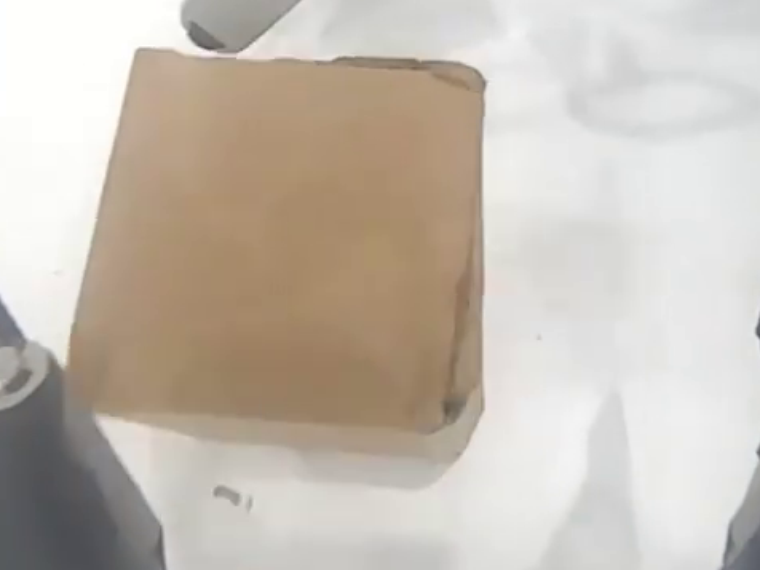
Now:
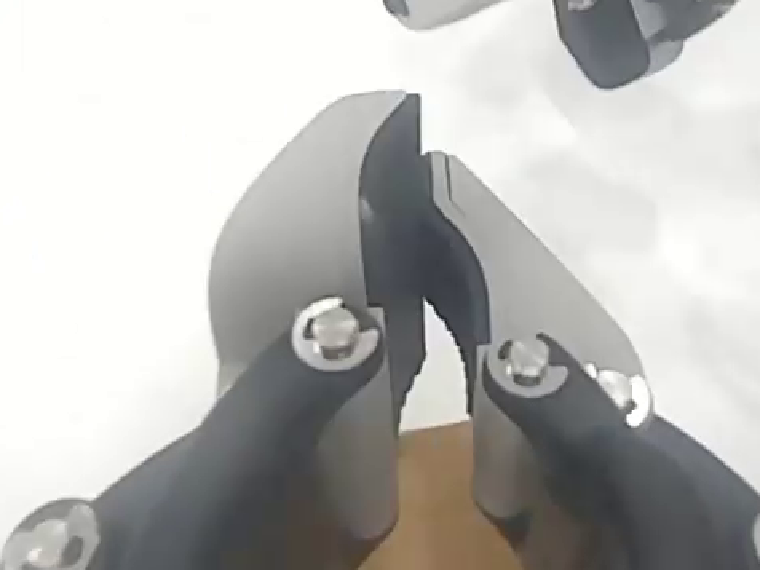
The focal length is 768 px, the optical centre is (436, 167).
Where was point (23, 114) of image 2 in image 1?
out of view
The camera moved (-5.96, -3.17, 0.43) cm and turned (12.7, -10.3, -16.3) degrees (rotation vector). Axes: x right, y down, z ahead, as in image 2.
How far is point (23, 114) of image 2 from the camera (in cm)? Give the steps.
Same point in image 1: out of view, so can't triangulate
Depth ≈ 34.3 cm
